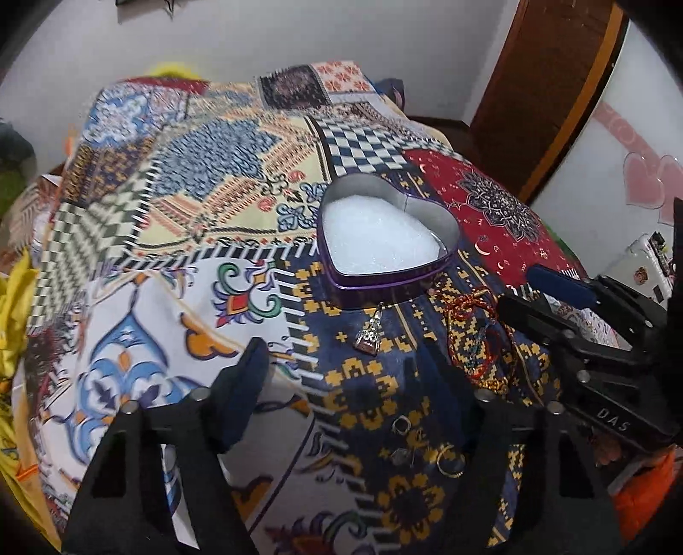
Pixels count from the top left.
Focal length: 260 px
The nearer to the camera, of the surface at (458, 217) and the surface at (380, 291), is the surface at (380, 291).
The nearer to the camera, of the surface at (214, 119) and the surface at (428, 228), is the surface at (428, 228).
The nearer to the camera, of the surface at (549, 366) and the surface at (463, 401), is the surface at (463, 401).
